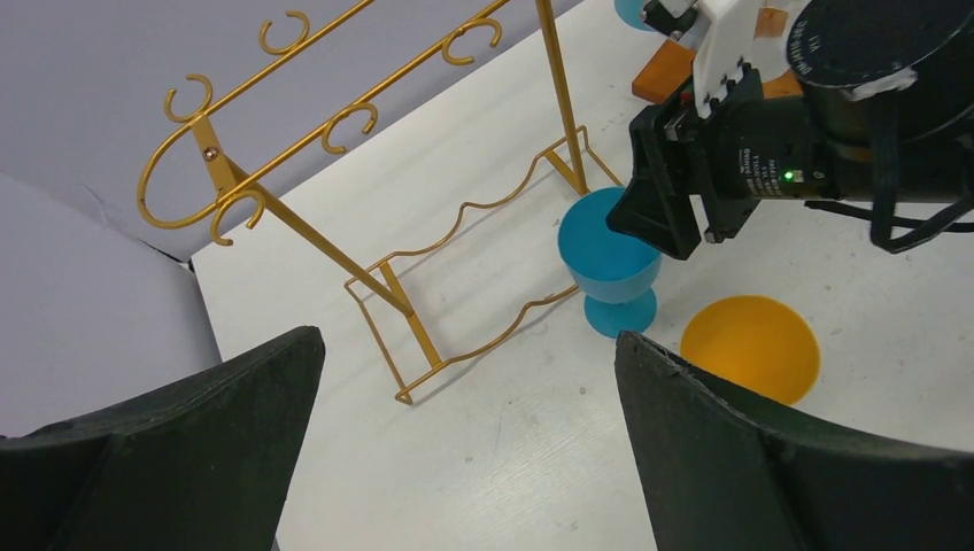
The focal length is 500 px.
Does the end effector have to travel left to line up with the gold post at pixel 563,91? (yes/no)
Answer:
No.
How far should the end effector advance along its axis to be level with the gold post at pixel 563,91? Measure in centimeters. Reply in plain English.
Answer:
Close to 29.4 cm.
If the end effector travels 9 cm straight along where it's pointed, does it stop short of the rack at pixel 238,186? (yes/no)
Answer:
Yes.
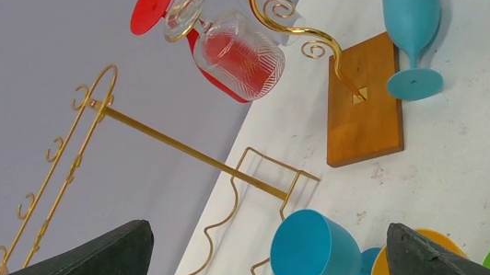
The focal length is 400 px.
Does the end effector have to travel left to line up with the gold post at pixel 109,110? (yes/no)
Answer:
Yes.
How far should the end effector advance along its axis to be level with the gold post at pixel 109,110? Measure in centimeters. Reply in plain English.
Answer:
Close to 27.2 cm.
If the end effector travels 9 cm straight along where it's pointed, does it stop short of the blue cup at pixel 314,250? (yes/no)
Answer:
Yes.
